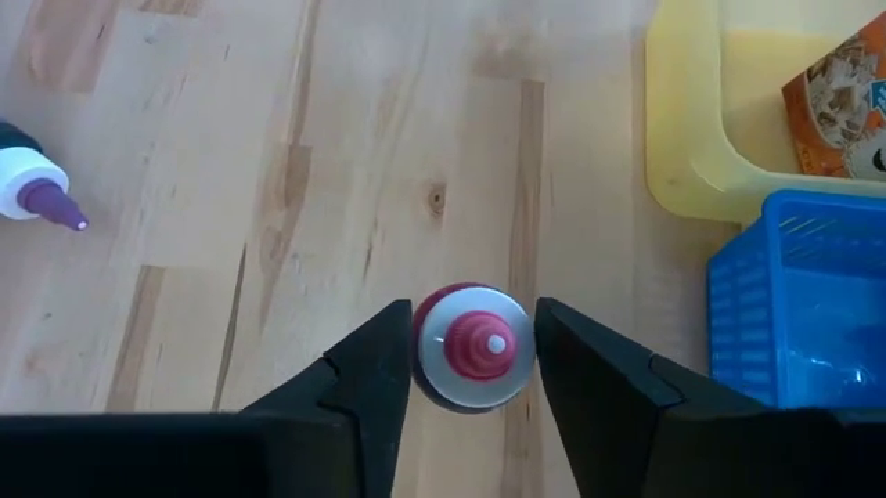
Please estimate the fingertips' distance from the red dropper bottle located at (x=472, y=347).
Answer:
Right now, the red dropper bottle located at (x=472, y=347) is 1.1 cm from the gripper tips.
